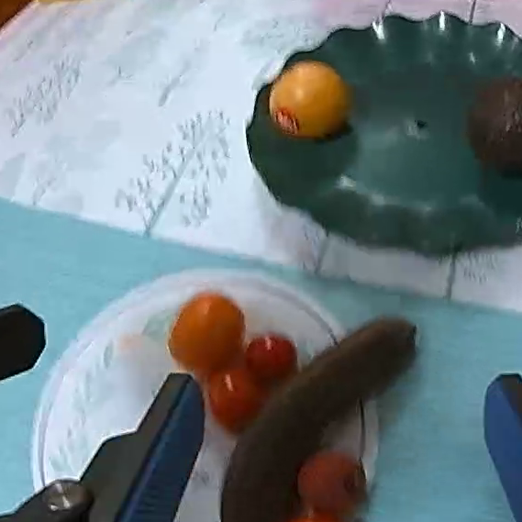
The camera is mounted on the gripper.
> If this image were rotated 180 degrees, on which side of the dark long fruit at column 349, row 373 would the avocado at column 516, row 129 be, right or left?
left
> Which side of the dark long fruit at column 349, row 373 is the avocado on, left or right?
right
